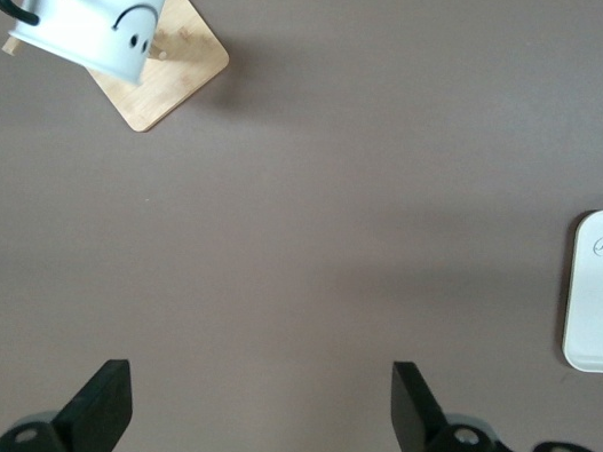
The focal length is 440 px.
> What depth does the camera see the cup at? Write 'absent' for anything that's not in the picture.
Roughly 280 millimeters from the viewpoint.
